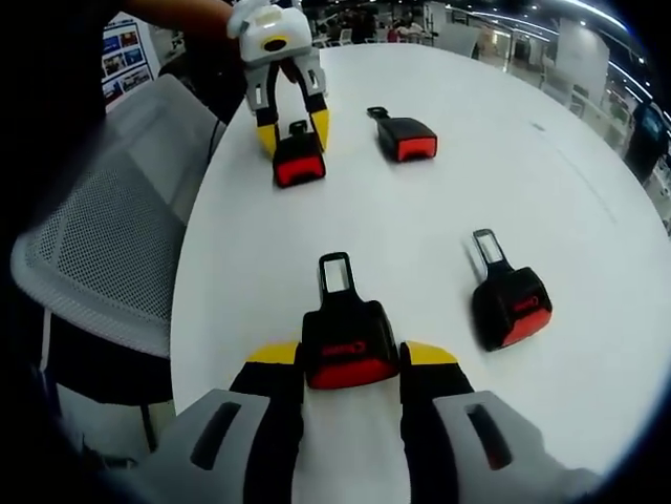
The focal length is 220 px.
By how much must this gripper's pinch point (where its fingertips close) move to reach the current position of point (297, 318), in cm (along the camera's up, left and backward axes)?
(1.6, 3.4, -1.3)

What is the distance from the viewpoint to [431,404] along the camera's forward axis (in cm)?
5.5

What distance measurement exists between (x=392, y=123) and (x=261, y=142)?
0.191 m

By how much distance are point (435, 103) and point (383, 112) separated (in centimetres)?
13.0

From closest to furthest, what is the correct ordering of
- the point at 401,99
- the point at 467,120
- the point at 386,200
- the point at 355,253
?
the point at 355,253
the point at 386,200
the point at 467,120
the point at 401,99

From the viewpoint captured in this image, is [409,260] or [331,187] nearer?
[409,260]

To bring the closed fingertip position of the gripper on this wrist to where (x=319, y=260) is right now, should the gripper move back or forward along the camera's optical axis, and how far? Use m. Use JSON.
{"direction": "forward", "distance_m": 0.033}

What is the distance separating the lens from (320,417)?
102mm

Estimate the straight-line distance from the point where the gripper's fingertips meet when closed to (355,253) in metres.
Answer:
0.069

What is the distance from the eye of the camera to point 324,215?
0.611 feet

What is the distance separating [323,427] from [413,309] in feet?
0.306

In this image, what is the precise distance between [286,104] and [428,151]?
334 mm

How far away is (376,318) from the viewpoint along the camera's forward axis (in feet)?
0.377

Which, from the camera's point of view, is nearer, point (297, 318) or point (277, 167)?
point (297, 318)

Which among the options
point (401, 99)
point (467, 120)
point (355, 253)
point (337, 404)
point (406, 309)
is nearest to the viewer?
point (337, 404)

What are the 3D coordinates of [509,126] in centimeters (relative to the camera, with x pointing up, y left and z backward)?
(22.0, -29.8, -26.8)

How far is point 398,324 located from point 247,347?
0.101m

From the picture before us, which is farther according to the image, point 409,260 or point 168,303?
point 168,303

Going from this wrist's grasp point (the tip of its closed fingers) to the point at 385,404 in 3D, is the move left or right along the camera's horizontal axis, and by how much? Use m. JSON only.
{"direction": "right", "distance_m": 0.020}

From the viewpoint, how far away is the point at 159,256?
0.195 metres

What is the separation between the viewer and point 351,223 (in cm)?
17.8

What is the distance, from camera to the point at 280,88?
0.484m

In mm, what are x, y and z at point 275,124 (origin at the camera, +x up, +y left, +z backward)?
(143, 77, -218)

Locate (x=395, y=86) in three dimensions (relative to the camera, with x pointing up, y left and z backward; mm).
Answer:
(361, -118, -387)

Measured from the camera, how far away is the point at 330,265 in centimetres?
15.8

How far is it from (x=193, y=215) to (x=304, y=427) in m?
0.241

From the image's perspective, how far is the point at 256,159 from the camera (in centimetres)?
26.1
